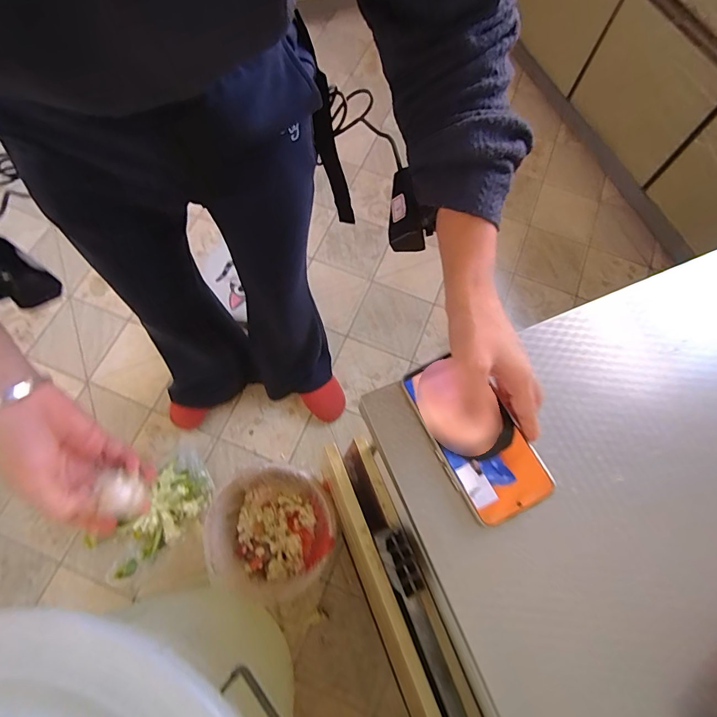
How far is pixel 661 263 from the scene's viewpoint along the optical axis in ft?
4.271

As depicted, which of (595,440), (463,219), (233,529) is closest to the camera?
(463,219)

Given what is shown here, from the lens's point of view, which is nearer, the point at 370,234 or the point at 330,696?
the point at 330,696

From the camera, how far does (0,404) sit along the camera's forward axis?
0.287 meters

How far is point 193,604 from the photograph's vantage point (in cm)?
95.3

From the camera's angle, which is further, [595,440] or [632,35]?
[632,35]

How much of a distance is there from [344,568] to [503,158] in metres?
0.984

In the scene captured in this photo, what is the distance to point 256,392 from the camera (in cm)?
116.5

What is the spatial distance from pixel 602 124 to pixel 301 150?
1.291 m

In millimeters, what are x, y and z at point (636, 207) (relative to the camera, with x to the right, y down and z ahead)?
(915, -496, 1336)

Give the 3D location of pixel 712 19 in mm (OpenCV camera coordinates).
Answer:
(848, -812, 974)

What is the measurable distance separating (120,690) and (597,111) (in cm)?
179.7

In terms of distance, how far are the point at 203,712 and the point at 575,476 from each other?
0.415 metres

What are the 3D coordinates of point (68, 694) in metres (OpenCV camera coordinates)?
(-0.277, 0.320, 0.387)

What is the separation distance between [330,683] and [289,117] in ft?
3.741

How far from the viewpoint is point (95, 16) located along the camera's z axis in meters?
0.217

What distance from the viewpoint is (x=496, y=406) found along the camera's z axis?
37.4 centimetres

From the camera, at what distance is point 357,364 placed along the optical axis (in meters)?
1.183

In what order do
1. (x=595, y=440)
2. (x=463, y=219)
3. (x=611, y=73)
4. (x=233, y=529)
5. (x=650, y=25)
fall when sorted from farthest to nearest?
(x=611, y=73) > (x=650, y=25) > (x=233, y=529) > (x=595, y=440) > (x=463, y=219)

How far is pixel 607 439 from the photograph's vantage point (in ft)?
1.284

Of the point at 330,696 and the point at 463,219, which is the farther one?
the point at 330,696

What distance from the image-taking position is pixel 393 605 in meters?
0.571

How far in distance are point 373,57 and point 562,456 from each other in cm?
176.4
